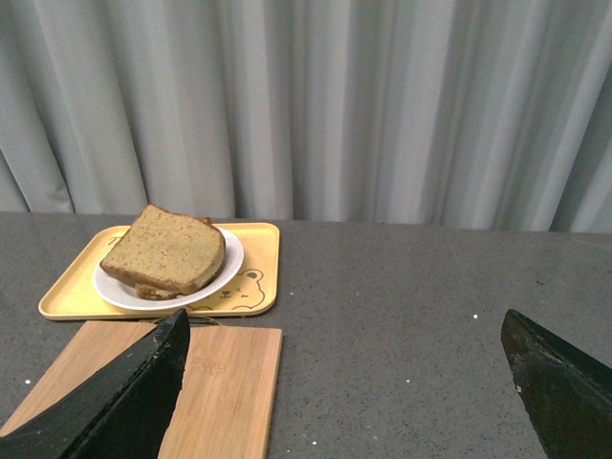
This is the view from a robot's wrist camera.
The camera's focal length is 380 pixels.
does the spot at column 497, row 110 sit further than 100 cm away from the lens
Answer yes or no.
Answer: No.
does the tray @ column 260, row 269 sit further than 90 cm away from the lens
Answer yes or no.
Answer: No.
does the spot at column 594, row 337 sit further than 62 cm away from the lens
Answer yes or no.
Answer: No.
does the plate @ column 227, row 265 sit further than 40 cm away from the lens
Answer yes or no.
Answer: Yes.
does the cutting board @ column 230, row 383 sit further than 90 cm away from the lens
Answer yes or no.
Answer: No.
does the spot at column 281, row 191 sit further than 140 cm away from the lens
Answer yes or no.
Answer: No.
